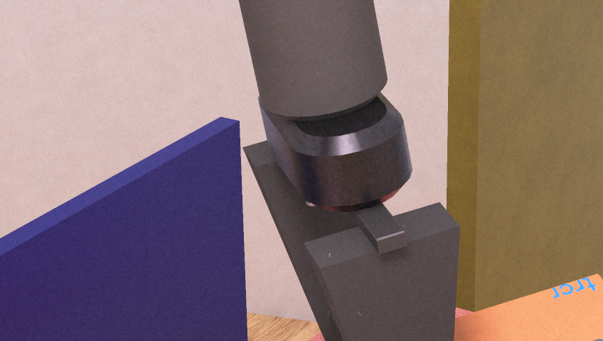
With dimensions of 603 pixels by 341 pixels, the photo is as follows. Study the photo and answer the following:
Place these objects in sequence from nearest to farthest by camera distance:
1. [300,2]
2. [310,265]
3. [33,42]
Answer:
[300,2], [310,265], [33,42]

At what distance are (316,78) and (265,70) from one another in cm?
1.8

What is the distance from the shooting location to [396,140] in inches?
21.56

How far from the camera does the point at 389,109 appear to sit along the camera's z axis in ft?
1.82

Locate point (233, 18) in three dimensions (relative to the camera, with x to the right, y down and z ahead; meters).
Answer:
(-0.118, -0.264, 2.932)

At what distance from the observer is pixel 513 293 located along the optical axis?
180.1 cm

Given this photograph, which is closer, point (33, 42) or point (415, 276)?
point (415, 276)

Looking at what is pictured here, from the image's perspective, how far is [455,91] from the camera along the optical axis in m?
1.64

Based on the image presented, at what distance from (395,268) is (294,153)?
50 mm

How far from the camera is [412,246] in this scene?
0.54 metres

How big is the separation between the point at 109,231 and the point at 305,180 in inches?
31.37

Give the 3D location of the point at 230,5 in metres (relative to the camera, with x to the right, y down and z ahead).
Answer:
(-0.123, -0.287, 2.924)

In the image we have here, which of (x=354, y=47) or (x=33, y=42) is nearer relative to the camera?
(x=354, y=47)

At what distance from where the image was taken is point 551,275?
1887mm

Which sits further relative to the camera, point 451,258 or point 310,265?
point 310,265

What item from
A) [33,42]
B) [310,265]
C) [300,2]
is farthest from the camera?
[33,42]

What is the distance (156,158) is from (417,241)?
0.86 m

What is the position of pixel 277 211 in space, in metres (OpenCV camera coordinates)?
(-0.009, 0.015, 0.623)

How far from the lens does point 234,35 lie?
294.3cm

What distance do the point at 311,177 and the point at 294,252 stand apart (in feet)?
0.29

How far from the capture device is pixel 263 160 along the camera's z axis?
0.62 meters

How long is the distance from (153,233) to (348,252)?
0.85 metres

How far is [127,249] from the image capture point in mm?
1358
